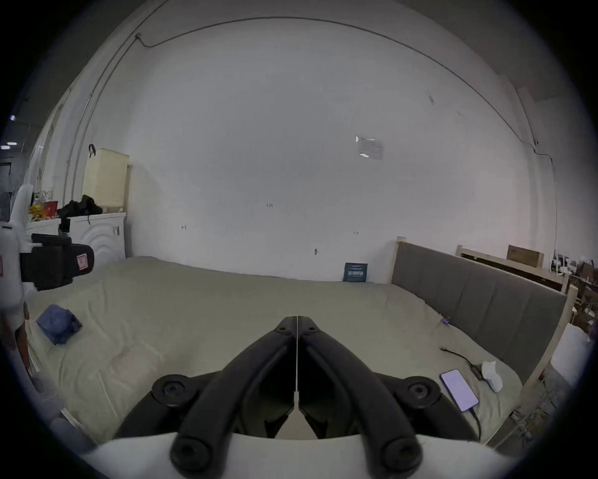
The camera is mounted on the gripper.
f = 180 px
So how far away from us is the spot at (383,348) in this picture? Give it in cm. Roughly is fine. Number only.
47
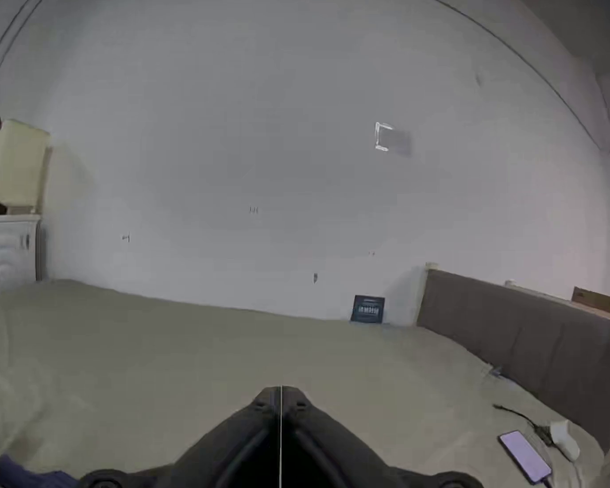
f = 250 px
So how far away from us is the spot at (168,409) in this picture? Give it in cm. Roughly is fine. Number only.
34
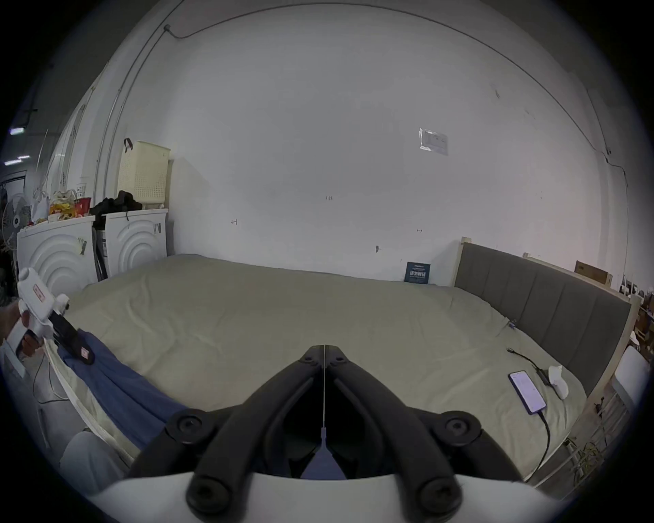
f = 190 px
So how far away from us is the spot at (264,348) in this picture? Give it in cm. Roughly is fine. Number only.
45
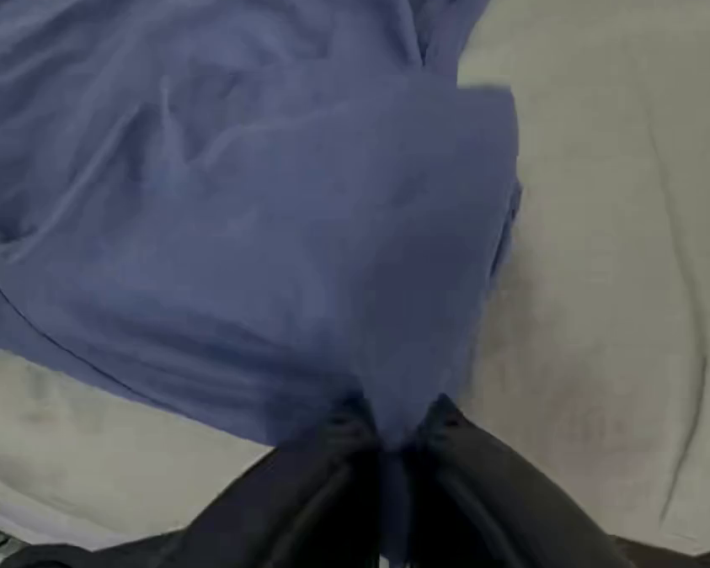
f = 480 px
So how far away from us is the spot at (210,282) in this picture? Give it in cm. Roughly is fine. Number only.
17
